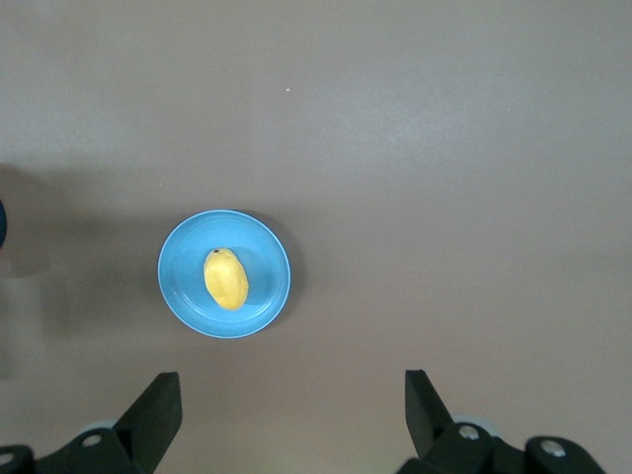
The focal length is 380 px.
**What's the depth to the point at (124, 46)?**
About 53 cm.

**Is the point at (409, 388) farther from the camera than the point at (310, 281)?**
No

**Tell me if the point at (462, 397) is nearer to the camera than 30 cm.**
No

**I'd like the distance from the camera to the point at (614, 61).**
Roughly 52 cm from the viewpoint.

**So how far is the point at (409, 388) from the point at (614, 61)?**
Around 60 cm, point to point.

